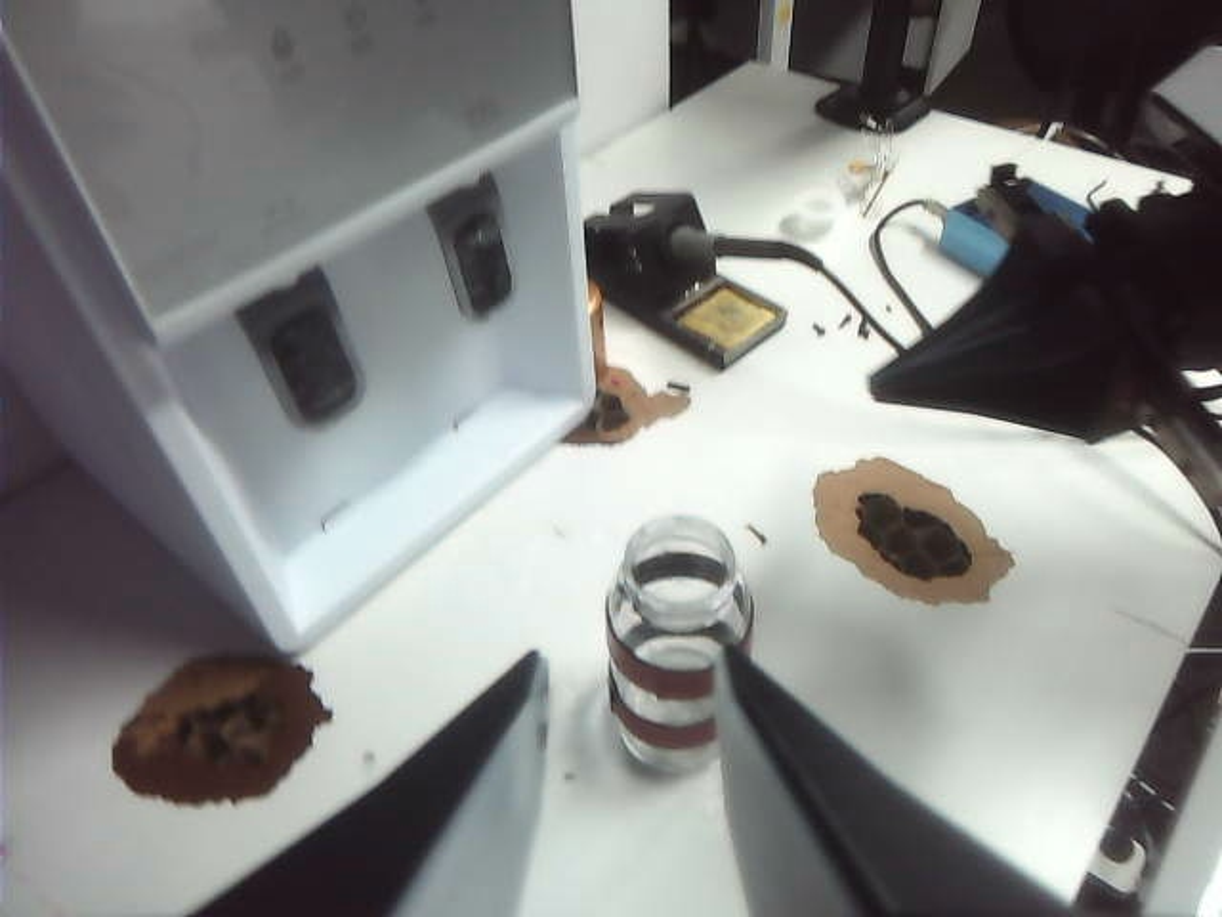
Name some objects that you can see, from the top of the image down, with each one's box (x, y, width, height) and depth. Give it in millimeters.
- white dispenser machine: [0, 0, 594, 651], 354 mm
- black stand: [815, 0, 115, 132], 798 mm
- black soldering iron holder: [584, 193, 132, 118], 619 mm
- brown stained patch: [565, 367, 124, 78], 567 mm
- brown stained patch: [813, 458, 201, 146], 490 mm
- clear glass bottle: [605, 516, 149, 256], 335 mm
- brown stained patch: [113, 657, 219, 147], 426 mm

